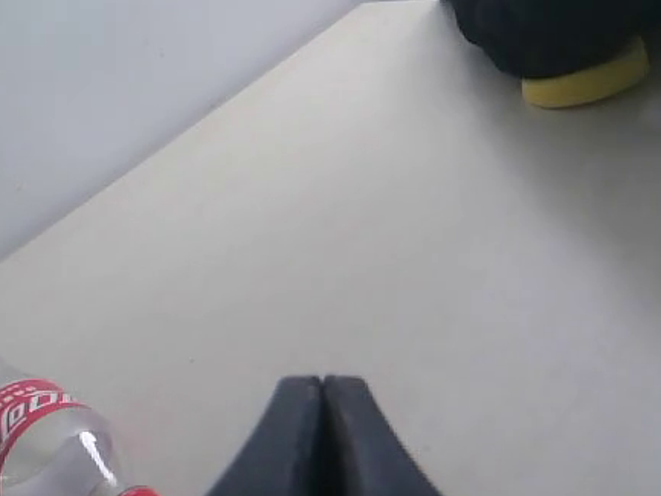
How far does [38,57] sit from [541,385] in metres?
0.53

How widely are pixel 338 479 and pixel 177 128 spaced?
766 millimetres

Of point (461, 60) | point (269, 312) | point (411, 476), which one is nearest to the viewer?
point (411, 476)

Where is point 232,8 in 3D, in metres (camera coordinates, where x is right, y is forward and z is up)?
(-0.112, 0.853, 0.274)

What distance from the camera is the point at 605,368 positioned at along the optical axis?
390 mm

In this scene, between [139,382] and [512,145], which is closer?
[139,382]

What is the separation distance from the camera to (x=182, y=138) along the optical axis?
80.4 centimetres

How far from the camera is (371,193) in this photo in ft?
1.97

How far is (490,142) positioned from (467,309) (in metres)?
0.21

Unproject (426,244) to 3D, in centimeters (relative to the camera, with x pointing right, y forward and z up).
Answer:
(6.7, 52.1, 0.2)

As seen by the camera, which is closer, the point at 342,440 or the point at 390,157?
the point at 342,440

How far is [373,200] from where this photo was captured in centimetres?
58.8

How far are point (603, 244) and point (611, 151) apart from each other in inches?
4.55

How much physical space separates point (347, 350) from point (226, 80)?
1.651ft

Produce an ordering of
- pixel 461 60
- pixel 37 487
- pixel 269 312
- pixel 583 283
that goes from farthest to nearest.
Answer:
1. pixel 461 60
2. pixel 269 312
3. pixel 583 283
4. pixel 37 487

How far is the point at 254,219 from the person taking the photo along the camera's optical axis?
61.6cm

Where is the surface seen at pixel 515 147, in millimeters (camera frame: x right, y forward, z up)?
(147, 599, 80)

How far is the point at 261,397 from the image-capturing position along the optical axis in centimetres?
43.9

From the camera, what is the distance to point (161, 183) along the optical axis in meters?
0.72

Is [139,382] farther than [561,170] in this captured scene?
No

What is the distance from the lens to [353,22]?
977 mm

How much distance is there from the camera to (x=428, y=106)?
70.6 cm

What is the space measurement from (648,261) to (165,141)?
52.9 cm
